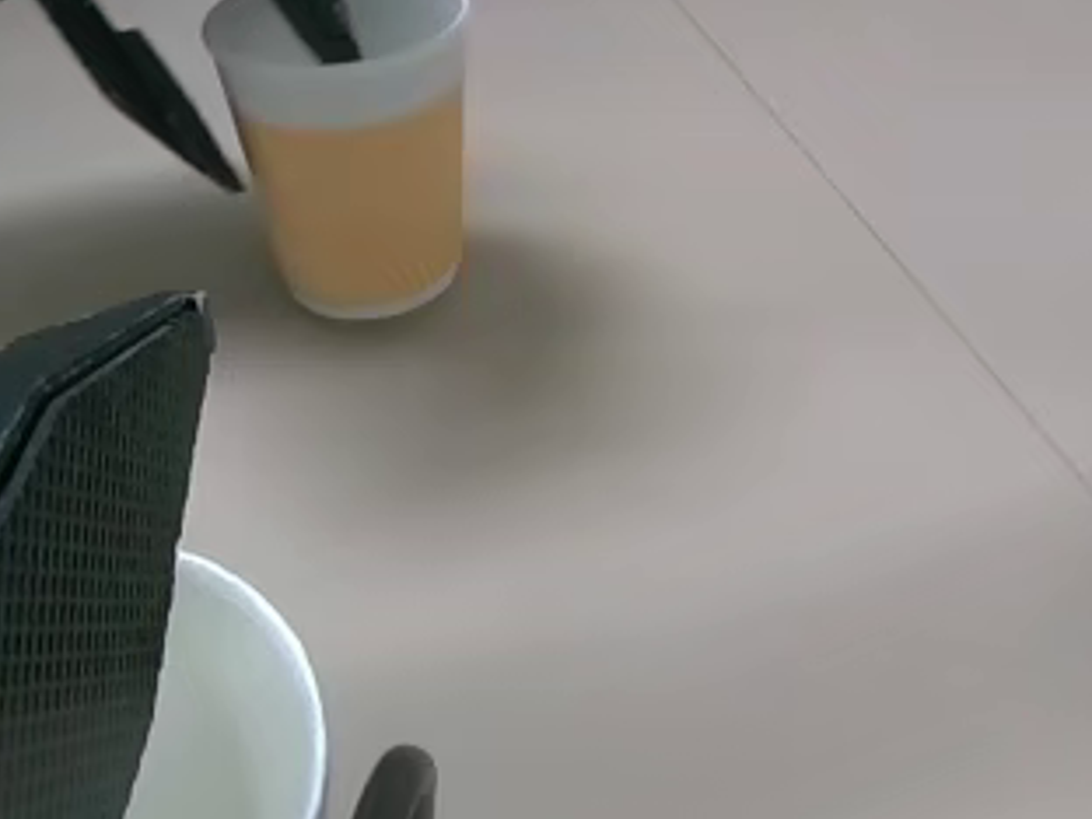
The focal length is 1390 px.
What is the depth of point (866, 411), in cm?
39.7
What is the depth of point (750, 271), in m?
0.444
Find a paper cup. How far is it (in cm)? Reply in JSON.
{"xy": [351, 145], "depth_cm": 36.7}
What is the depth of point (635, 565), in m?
0.345
